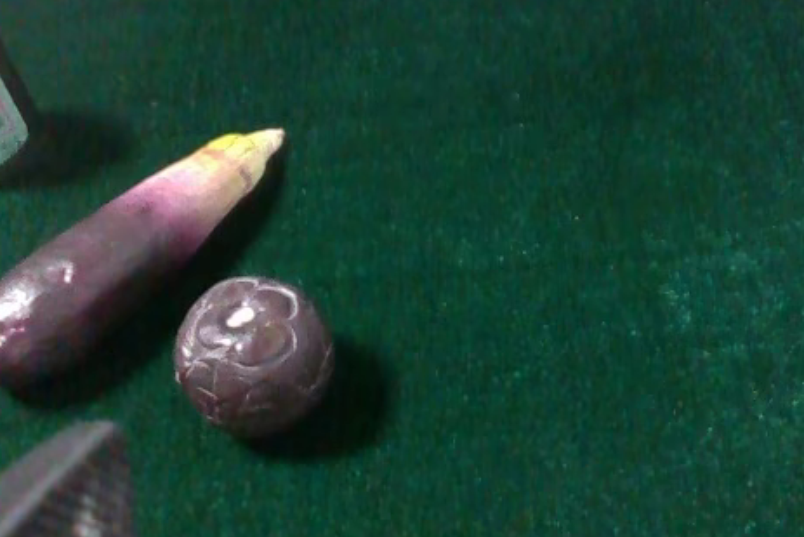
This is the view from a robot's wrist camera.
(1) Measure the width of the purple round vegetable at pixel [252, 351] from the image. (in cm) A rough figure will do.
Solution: 5
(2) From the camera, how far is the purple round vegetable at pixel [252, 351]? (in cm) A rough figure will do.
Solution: 38
